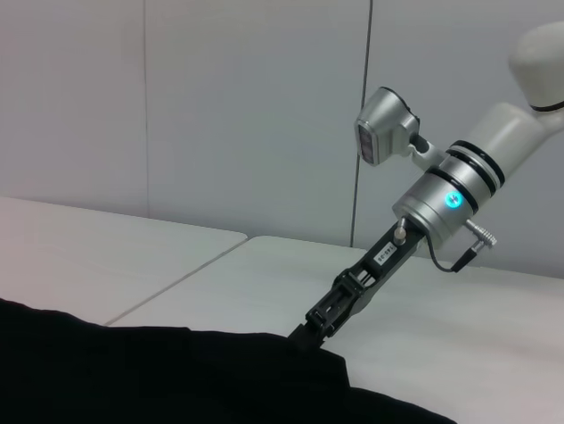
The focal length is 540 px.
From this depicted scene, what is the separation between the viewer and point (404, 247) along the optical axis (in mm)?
466

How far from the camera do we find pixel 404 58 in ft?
2.612

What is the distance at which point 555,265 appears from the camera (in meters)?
0.795

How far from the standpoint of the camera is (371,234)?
0.874m

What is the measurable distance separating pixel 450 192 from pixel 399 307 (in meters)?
0.215

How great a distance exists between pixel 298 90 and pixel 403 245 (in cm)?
45.0

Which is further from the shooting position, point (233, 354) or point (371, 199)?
point (371, 199)

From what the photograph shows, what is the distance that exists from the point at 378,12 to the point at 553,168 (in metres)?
0.331

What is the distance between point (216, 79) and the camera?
34.96 inches

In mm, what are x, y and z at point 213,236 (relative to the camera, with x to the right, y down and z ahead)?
(-111, 39, 876)

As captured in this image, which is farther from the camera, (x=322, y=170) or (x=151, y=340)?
(x=322, y=170)

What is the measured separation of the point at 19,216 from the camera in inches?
36.33

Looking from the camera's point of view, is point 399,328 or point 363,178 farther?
point 363,178

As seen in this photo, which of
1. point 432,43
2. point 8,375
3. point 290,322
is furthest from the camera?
point 432,43

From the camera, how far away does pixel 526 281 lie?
0.749m

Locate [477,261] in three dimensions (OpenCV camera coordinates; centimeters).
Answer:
(29.2, 7.5, 82.2)

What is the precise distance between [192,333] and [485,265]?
49.5 cm

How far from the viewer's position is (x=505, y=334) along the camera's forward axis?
0.581 m

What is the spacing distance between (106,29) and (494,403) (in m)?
0.813

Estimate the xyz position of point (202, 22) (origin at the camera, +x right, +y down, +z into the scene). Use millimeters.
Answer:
(-127, -302, 872)

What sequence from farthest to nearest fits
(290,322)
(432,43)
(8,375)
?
(432,43) > (290,322) > (8,375)

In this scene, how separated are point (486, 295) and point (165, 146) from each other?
56.9cm

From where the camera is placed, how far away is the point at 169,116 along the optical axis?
0.927m
